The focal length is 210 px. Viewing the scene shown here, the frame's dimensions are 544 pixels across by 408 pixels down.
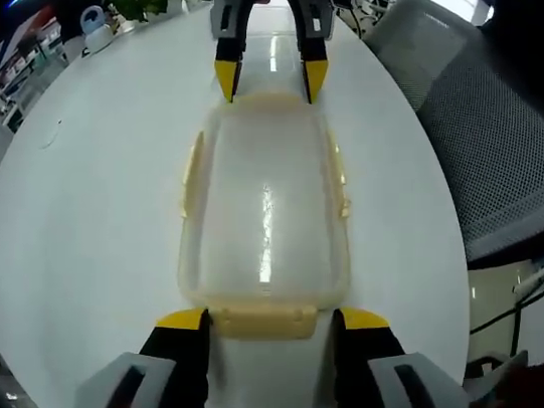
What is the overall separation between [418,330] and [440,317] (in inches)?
0.96

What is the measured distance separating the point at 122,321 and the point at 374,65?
1.385 feet

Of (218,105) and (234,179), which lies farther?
(218,105)

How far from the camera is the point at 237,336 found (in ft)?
0.35

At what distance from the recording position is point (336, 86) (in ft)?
0.69

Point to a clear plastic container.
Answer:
[264, 209]

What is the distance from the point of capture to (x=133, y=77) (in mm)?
254

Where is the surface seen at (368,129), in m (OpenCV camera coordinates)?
(0.092, -0.073, 0.182)

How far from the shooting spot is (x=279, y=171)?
0.527 ft

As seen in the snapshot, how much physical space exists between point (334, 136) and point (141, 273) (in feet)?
0.63

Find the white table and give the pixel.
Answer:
(96,199)

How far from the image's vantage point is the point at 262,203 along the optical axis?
5.88 inches

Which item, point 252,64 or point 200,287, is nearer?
point 200,287

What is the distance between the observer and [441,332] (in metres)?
0.10

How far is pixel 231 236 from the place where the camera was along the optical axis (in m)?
0.14

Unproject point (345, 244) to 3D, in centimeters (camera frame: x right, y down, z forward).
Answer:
(4.9, 2.7, 13.5)

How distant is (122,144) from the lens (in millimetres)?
184

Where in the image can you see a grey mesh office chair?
[498,149]

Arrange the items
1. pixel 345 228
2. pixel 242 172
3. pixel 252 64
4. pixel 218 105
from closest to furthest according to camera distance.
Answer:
pixel 345 228 → pixel 242 172 → pixel 218 105 → pixel 252 64

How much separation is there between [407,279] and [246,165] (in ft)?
0.49
